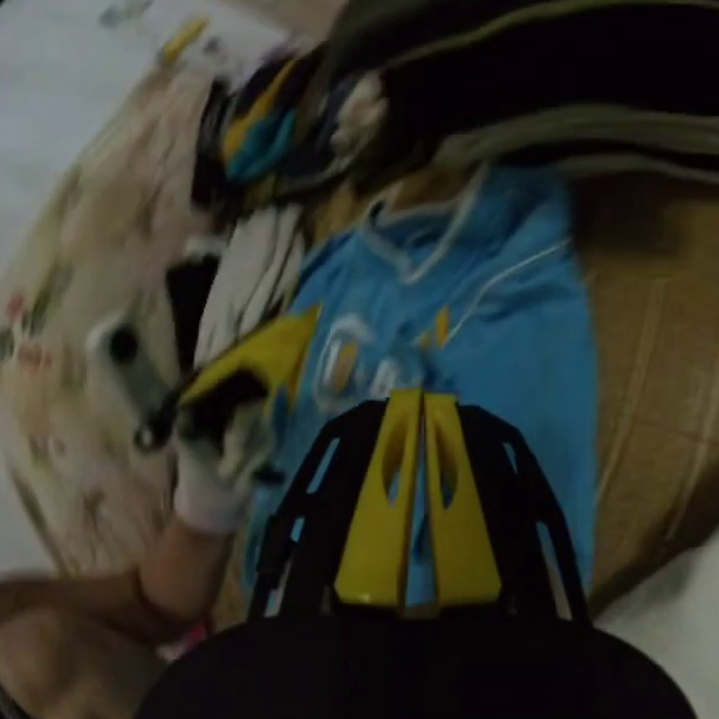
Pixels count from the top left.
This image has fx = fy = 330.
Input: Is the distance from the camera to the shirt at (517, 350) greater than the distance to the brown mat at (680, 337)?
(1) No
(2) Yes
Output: (2)
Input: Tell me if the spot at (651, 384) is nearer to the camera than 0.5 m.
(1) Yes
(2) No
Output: (1)
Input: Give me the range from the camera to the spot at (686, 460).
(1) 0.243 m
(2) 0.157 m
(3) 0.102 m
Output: (2)
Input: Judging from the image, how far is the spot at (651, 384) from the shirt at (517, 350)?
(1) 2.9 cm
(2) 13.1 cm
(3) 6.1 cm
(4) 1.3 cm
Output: (2)
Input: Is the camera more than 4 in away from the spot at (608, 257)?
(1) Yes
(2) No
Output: (1)
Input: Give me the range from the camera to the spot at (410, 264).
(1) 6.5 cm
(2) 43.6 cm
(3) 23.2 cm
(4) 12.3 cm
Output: (2)
